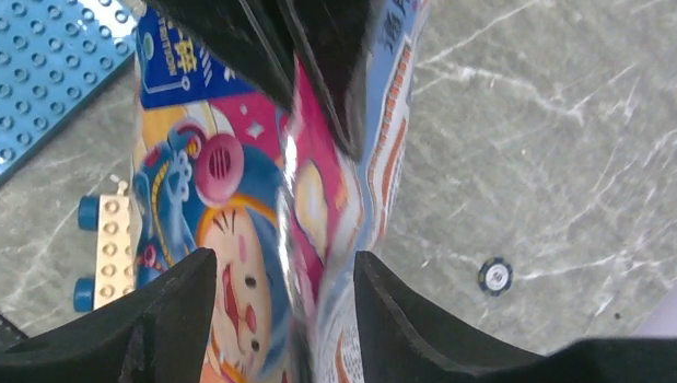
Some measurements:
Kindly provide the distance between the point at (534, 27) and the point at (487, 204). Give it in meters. 0.181 m
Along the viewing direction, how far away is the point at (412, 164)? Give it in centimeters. 45.4 cm
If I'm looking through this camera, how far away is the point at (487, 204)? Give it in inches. 19.2 in
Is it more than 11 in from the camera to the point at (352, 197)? no
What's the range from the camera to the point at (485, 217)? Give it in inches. 19.2 in
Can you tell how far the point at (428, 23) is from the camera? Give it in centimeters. 44.9 cm
